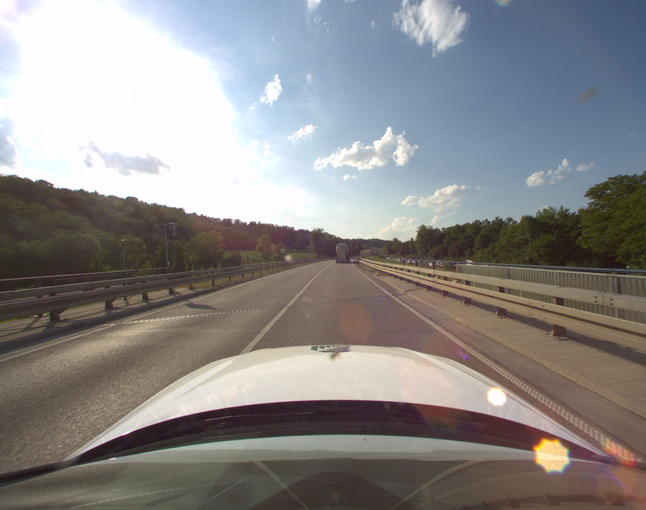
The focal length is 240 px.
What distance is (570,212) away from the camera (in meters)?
54.9

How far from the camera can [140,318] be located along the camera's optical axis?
20.6 ft

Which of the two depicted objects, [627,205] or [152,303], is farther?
[627,205]

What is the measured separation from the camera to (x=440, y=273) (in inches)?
321

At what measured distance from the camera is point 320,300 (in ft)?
27.8

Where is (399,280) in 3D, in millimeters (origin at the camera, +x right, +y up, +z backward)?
(3869, -1446, -13007)

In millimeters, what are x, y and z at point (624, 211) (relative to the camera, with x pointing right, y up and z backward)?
(43783, 6117, -35632)

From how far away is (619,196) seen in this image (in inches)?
1420

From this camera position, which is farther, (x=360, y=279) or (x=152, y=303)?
(x=360, y=279)

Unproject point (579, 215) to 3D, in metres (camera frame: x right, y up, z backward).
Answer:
(54.16, 8.18, -51.93)

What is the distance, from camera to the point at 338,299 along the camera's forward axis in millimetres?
8517

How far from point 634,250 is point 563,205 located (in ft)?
99.2

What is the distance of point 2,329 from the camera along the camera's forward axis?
514cm

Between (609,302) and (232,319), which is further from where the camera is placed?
(232,319)

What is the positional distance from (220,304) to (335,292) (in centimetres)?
450

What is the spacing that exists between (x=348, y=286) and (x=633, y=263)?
4799 centimetres

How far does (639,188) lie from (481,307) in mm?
48880

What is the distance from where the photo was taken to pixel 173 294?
966 cm

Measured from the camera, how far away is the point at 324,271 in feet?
78.4

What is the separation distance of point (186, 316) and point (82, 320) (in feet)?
7.46

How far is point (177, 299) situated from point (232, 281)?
24.1ft

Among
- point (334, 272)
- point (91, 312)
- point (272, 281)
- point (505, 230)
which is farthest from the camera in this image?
point (505, 230)

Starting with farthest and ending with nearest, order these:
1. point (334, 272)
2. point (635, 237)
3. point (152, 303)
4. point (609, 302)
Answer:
point (635, 237), point (334, 272), point (152, 303), point (609, 302)
